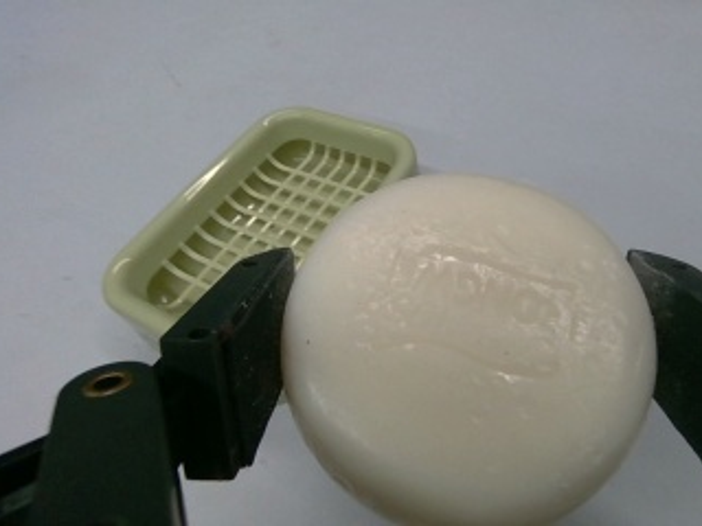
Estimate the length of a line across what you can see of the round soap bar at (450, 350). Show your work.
Actual span: about 6.4 cm
Edge pixels: (284, 350), (654, 350)
Apparent span = 654 - 284 = 370 px
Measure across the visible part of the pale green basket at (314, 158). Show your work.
Actual span: about 12.3 cm
Edge pixels: (122, 314), (366, 123)
Apparent span = sqrt((366 - 122)^2 + (314 - 123)^2) = 310 px
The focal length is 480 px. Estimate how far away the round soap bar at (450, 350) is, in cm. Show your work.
Depth = focal length * actual span / apparent span = 480 * 6.4 / 370 = 8.3 cm
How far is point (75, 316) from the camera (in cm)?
20.9
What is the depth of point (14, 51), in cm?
36.7
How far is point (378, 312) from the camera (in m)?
0.082
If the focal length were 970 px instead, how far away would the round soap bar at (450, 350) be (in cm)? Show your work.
Depth = focal length * actual span / apparent span = 970 * 6.4 / 370 = 16.8 cm
